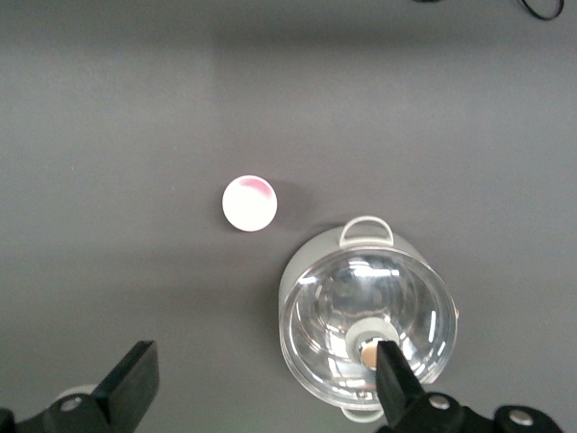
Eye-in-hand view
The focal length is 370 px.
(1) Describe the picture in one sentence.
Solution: A white pot with a clear lid and a small round white object with a pink patch sit on a plain grey surface, with dark gripper fingers at the bottom edge.
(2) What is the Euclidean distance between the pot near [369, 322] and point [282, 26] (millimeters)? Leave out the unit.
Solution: 440
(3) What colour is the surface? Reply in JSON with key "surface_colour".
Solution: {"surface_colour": "grey"}
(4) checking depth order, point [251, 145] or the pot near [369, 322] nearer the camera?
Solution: pot near [369, 322]
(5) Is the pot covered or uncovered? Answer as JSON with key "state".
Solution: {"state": "covered"}
